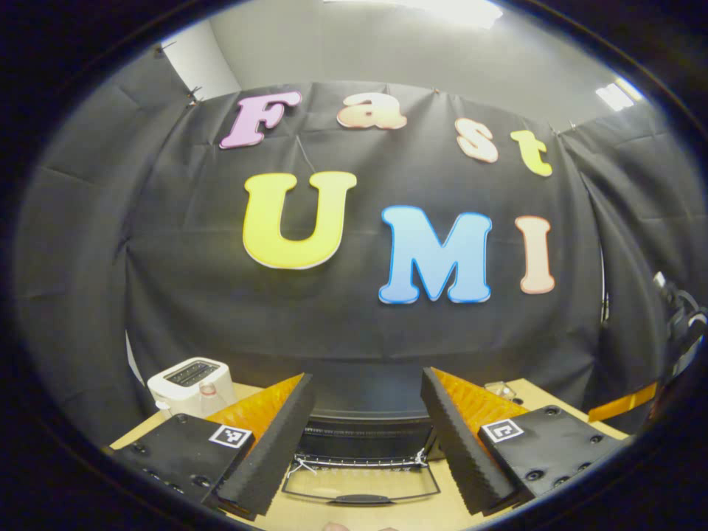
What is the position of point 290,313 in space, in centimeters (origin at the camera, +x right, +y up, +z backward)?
(-17.7, -15.1, -62.3)

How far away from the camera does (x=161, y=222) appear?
62.2 cm

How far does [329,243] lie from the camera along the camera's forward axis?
25.06 inches

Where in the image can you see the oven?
(361, 443)

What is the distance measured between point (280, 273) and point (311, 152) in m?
0.464

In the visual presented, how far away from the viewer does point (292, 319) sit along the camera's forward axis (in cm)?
62.3

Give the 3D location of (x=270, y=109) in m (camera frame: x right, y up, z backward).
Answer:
(-0.349, 0.729, -0.723)

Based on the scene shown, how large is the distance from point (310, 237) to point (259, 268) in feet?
0.566

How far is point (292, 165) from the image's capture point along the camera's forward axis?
689 millimetres

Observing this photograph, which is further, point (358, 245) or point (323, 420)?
point (358, 245)

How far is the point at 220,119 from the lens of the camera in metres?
0.704

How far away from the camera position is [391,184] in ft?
2.241

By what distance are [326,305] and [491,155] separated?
87.0 centimetres

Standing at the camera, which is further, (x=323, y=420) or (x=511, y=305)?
(x=511, y=305)

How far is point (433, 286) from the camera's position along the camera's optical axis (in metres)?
0.635

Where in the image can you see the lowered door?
(361, 483)

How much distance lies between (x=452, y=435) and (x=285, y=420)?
74mm

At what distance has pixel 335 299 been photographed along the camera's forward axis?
24.69 inches

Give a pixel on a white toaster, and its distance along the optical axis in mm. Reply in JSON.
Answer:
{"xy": [189, 378], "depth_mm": 380}

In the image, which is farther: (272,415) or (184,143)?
(184,143)
